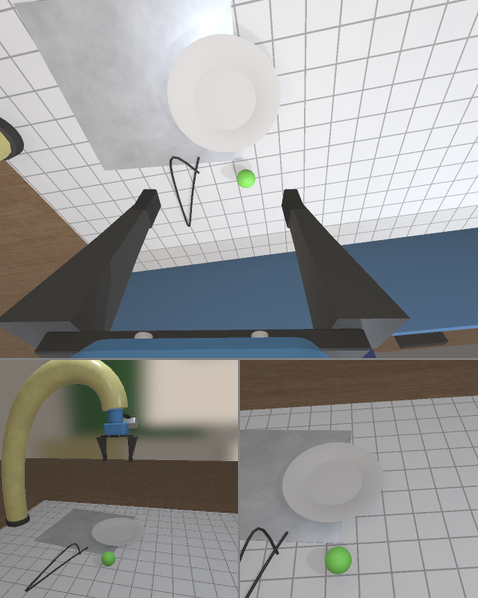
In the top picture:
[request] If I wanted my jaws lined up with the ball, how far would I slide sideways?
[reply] Looks like 1.1 inches to the right.
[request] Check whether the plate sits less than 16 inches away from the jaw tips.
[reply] Yes.
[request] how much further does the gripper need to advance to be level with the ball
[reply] 9.3 inches.
